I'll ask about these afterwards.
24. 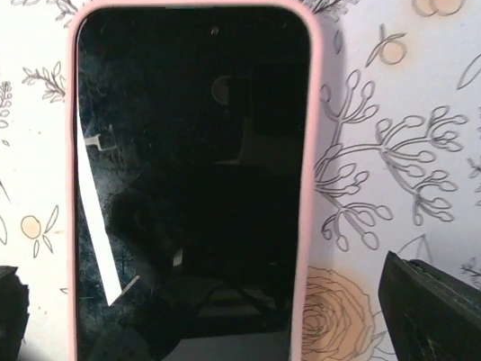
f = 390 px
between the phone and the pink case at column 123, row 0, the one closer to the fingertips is the phone.
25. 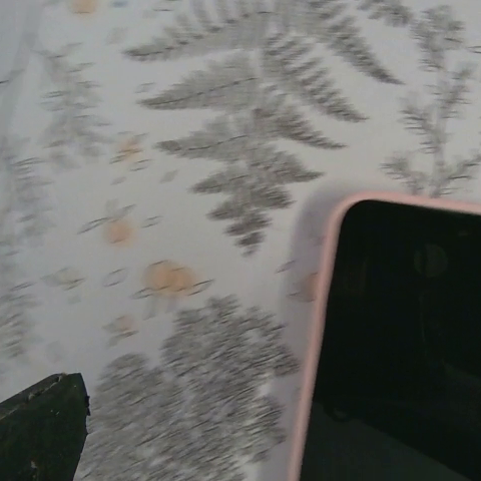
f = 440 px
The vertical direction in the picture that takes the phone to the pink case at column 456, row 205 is up.
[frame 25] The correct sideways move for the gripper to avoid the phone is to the left.
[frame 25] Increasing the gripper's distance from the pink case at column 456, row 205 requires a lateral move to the left.
